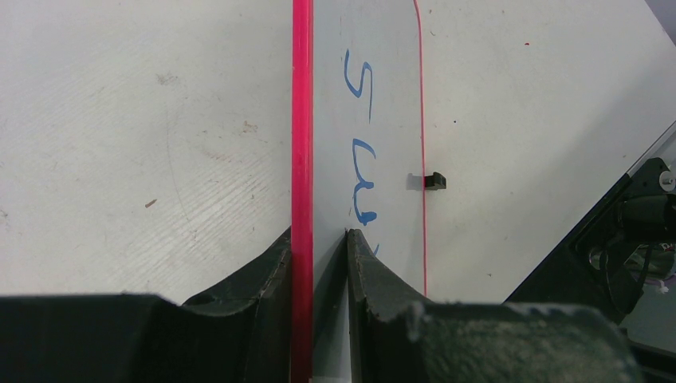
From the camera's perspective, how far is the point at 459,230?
16.46 inches

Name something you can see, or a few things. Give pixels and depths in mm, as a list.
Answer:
- small black clip (434, 180): 405 mm

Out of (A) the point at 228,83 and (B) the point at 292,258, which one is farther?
(A) the point at 228,83

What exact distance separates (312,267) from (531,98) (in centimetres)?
46.3

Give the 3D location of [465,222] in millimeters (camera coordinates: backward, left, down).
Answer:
(-421, -159, 32)

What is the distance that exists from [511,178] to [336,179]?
0.38 metres

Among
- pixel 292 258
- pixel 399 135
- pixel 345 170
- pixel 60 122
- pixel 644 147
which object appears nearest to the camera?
pixel 292 258

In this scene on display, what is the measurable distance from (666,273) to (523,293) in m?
0.23

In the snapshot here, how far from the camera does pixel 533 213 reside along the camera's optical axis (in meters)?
0.44

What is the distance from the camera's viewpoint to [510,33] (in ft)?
1.50

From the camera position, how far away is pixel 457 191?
42.2cm

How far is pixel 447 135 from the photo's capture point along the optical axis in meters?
0.43

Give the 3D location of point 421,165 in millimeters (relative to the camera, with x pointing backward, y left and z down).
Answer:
(-383, -95, -34)

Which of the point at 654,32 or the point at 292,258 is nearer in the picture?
the point at 292,258

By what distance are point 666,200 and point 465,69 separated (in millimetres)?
287

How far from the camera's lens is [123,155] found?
34.3 cm

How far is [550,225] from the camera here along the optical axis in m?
0.45

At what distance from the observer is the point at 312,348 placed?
0.358 ft
